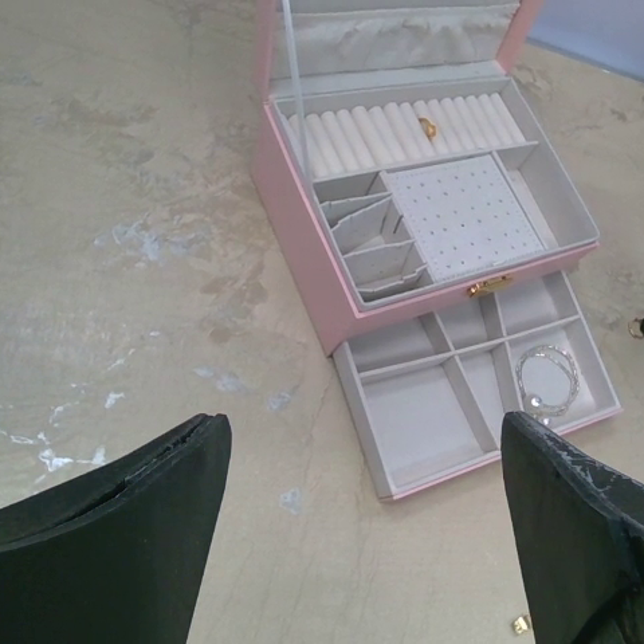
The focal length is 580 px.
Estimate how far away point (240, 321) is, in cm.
42.0
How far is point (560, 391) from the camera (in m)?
0.490
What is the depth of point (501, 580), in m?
0.419
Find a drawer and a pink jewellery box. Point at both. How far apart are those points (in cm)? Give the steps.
Drawer: at (425, 369), depth ≈ 45.1 cm
Pink jewellery box: at (434, 224), depth ≈ 42.2 cm
Offset across the image ≈ 10.8 cm
Depth offset = 45.1 − 42.2 = 2.9 cm
Distance = √(offset across the image² + depth offset²) = √(10.8² + 2.9²) = 11.2 cm
